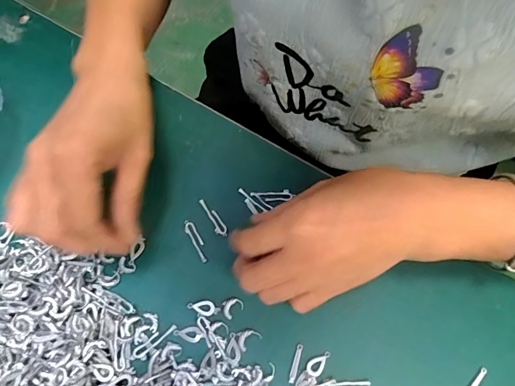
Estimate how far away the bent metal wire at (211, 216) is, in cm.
28.3
